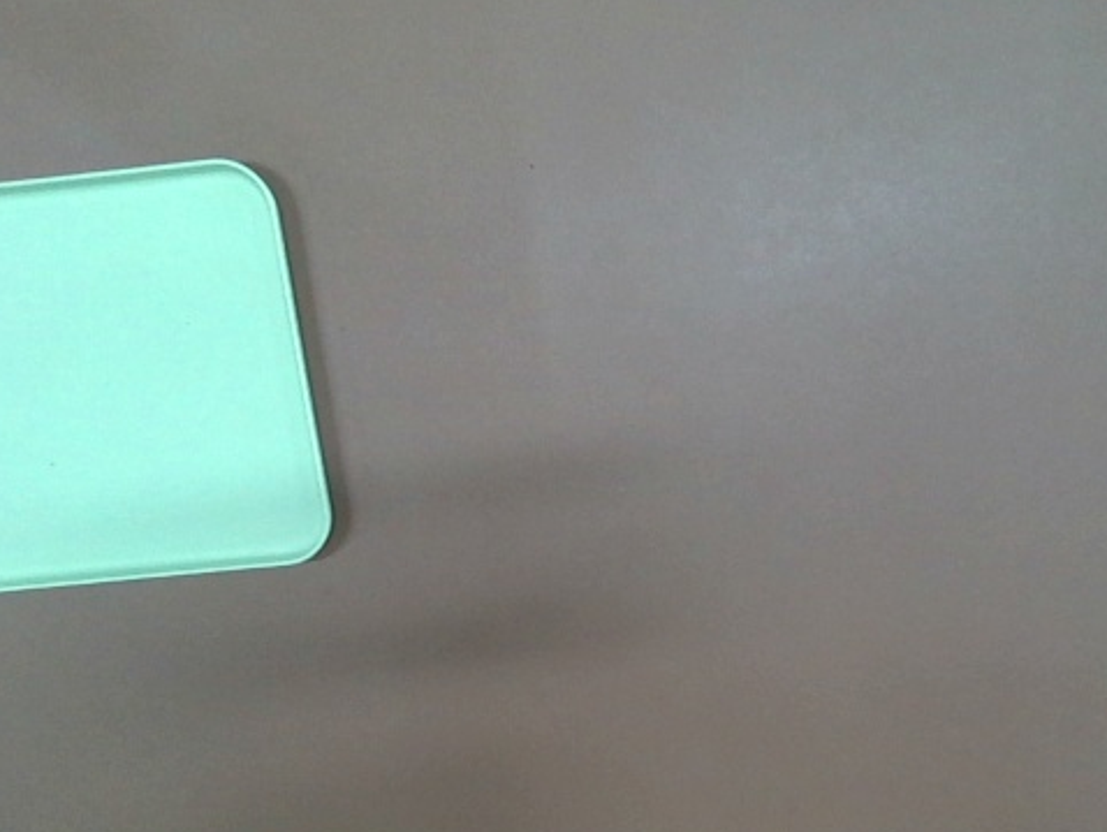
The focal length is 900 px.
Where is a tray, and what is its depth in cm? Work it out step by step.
Location: (114, 425)
Opposite edges: (83, 176), (120, 578)
Size in the image = √((120 - 83)² + (578 - 176)²) = 404 px
Actual size ≈ 26.7 cm
Depth = focal length × actual size / size in the image = 900 × 26.7 / 404 = 59.5 cm
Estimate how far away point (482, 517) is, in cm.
61.8
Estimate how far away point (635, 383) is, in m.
0.595
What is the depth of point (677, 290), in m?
0.581
